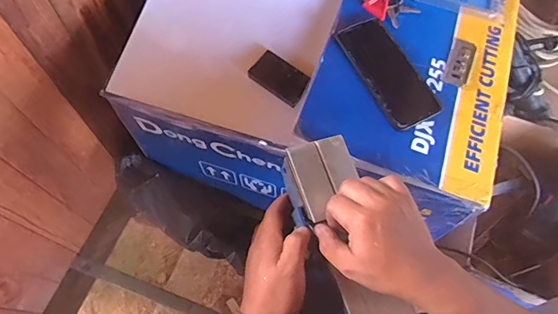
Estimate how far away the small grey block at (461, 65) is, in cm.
59.0
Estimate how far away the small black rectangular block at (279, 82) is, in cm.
56.5
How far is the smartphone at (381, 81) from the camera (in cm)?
56.8
